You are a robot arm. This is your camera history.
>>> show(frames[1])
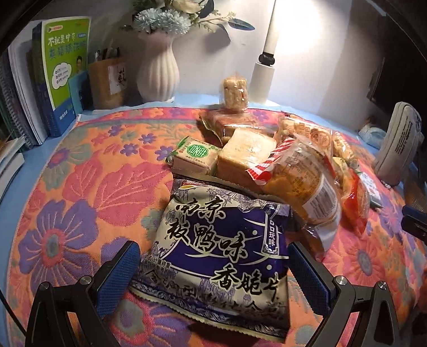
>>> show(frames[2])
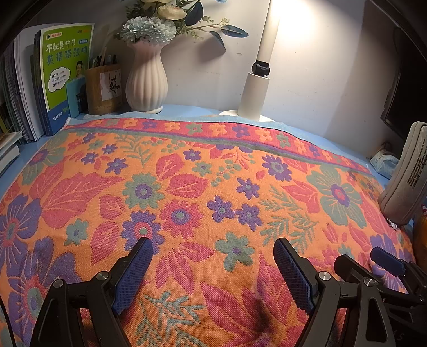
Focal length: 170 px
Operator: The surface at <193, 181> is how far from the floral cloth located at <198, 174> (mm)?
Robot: 14
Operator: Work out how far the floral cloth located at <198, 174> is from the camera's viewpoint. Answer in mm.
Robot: 203
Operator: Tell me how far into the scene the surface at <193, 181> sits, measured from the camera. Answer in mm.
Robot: 192
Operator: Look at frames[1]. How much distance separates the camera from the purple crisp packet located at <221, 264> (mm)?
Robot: 89
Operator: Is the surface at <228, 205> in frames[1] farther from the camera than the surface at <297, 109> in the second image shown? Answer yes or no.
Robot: No.
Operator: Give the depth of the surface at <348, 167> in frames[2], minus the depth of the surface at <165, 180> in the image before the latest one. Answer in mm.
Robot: 116
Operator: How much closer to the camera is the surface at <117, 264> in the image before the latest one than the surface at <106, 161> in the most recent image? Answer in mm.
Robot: 122
